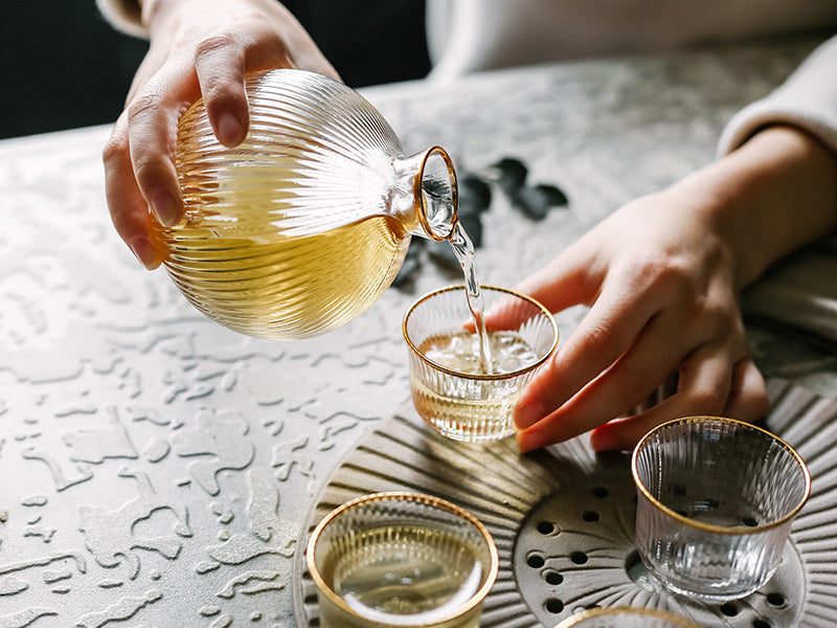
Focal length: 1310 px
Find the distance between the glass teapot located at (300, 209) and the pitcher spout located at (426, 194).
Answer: 2.2 inches
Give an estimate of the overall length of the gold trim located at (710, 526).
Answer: 2.5 inches
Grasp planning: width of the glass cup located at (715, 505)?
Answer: 2.4 inches
